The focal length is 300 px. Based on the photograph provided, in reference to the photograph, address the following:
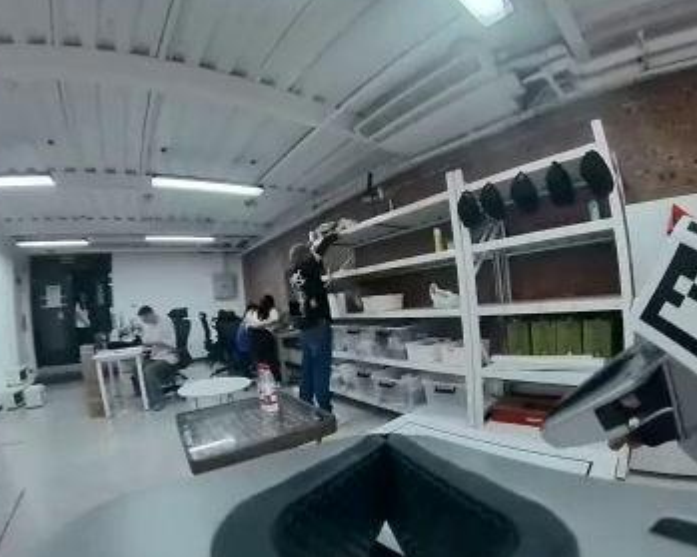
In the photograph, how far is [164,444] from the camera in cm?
246.1

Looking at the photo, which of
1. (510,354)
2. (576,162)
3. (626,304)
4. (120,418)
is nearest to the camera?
(626,304)

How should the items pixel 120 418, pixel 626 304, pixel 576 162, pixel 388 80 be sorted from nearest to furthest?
pixel 626 304
pixel 576 162
pixel 388 80
pixel 120 418

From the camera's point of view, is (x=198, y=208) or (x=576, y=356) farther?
(x=198, y=208)

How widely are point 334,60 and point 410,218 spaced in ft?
4.662

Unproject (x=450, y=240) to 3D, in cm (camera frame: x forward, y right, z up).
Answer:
(272.3, 95.5, 36.6)

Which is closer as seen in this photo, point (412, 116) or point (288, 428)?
point (288, 428)

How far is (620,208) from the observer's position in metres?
1.153

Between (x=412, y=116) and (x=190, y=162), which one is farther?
(x=190, y=162)

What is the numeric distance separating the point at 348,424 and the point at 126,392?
3986mm

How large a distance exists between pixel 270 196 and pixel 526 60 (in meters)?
3.935

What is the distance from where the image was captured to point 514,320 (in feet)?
6.317

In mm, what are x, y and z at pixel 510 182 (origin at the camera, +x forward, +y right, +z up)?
(1724, 1024, 629)

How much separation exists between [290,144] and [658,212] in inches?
131.04

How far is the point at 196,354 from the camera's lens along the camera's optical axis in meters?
6.209

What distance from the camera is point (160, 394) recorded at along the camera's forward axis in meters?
3.609

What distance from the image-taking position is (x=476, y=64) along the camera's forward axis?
1766 mm

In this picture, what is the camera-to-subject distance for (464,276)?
6.342ft

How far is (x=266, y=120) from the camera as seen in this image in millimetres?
2741

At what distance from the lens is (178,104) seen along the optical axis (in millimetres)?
2282

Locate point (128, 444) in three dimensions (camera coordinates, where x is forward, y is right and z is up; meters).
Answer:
(2.406, -2.191, -1.583)

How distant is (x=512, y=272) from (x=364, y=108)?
6.538 ft

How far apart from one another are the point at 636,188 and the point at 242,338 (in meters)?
4.961
